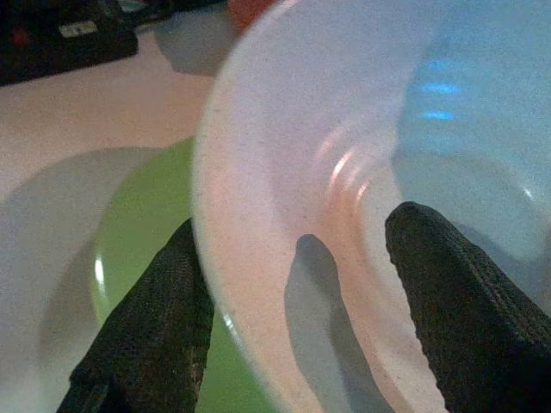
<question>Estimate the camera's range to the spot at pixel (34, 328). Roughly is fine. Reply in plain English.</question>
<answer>The distance between the camera and the spot at pixel (34, 328) comes out to 150 millimetres.</answer>
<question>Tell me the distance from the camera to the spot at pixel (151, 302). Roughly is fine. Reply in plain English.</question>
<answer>From the lens, the spot at pixel (151, 302) is about 67 millimetres away.</answer>
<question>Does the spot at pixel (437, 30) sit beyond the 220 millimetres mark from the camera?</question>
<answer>nope</answer>
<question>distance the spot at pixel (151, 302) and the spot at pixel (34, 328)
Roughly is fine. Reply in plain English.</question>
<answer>The vector from the spot at pixel (151, 302) to the spot at pixel (34, 328) has a length of 121 millimetres.</answer>
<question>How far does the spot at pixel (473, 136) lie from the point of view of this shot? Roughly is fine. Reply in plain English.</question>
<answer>The picture puts the spot at pixel (473, 136) at a depth of 141 millimetres.</answer>
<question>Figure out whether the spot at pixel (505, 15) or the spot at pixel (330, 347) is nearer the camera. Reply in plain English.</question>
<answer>Comparing the spot at pixel (330, 347) and the spot at pixel (505, 15), the smaller distance from the camera belongs to the spot at pixel (330, 347).</answer>
